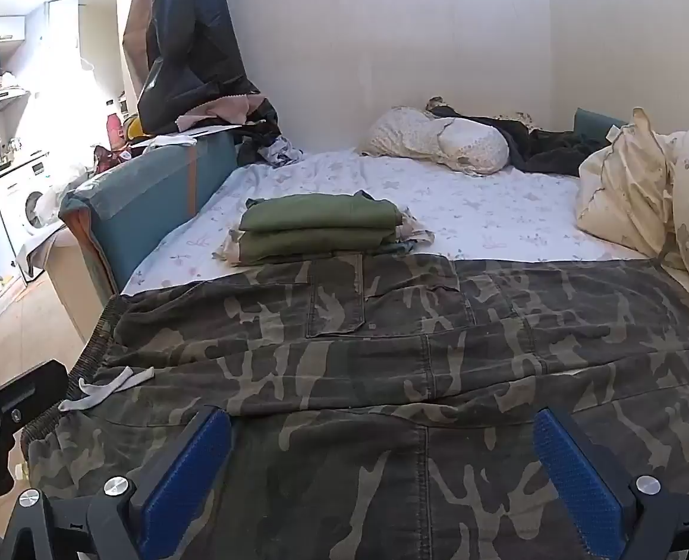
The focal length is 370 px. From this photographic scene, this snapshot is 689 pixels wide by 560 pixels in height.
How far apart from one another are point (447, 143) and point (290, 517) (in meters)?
1.16

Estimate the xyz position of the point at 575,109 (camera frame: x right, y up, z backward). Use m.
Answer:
(1.034, 0.816, -1.313)

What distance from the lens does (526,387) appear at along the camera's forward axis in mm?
313

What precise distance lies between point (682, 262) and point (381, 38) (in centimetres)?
144.5

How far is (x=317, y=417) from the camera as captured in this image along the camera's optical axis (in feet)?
1.05

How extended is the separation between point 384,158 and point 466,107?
60.3 cm

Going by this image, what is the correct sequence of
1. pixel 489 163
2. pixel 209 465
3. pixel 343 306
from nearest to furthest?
pixel 209 465, pixel 343 306, pixel 489 163

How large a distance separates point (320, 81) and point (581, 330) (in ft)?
4.86

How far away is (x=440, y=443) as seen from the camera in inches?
11.52

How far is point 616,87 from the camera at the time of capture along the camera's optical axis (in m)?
1.00

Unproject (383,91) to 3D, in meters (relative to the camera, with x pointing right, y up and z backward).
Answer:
(0.157, 0.850, -1.485)

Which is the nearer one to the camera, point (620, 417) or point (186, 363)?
point (620, 417)

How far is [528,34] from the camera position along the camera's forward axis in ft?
4.30

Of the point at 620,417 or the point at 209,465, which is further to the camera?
the point at 620,417

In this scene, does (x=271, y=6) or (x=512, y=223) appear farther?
(x=271, y=6)

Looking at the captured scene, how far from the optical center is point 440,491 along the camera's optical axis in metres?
0.25

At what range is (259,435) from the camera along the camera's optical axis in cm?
30.8

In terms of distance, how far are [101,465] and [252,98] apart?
1199 millimetres

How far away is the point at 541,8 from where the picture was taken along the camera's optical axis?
4.025 feet

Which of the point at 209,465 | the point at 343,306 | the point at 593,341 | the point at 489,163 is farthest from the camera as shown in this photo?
the point at 489,163

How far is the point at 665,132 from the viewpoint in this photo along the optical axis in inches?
31.97

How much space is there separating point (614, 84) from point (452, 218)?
3.615 feet

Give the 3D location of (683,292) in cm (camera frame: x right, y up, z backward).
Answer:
(56.2, -0.9, -41.6)
